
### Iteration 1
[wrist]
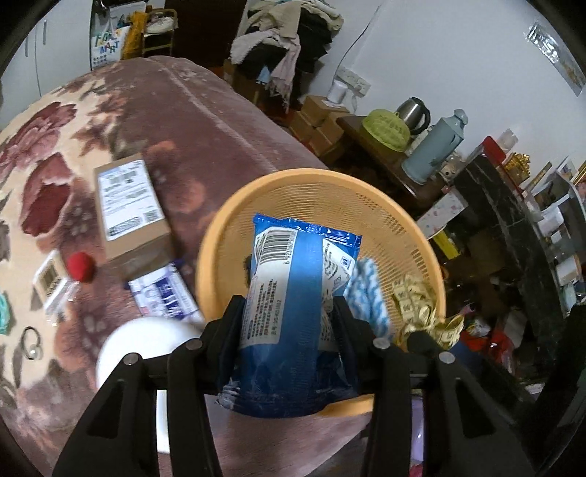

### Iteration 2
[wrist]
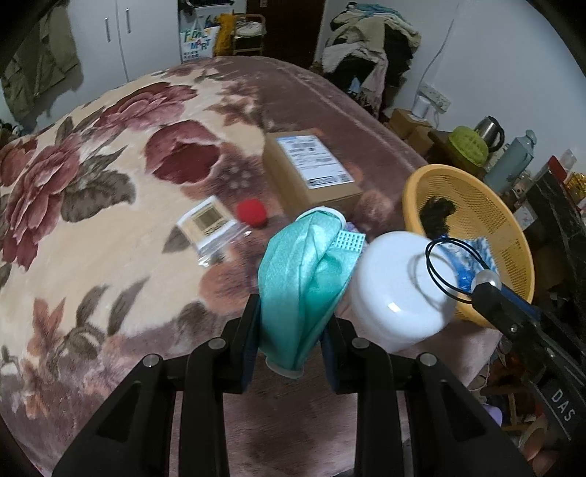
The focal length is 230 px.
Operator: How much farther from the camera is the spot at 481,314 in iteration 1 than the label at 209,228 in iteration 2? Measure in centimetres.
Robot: 54.9 cm
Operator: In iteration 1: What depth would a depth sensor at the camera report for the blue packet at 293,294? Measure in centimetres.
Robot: 9.3 cm
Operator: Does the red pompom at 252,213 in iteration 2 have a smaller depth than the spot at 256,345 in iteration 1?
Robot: no
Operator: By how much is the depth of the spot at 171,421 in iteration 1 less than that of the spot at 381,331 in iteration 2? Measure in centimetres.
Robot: 11.8 cm
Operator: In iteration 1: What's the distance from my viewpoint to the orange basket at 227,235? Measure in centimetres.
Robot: 22.0 cm
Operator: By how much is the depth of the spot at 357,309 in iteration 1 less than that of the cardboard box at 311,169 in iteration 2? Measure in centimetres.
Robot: 4.9 cm
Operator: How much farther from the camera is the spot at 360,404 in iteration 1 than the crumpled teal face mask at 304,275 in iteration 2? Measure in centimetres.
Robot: 6.1 cm
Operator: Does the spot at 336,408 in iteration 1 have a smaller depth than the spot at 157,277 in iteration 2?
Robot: yes
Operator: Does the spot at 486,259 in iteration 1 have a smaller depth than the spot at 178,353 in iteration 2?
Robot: no
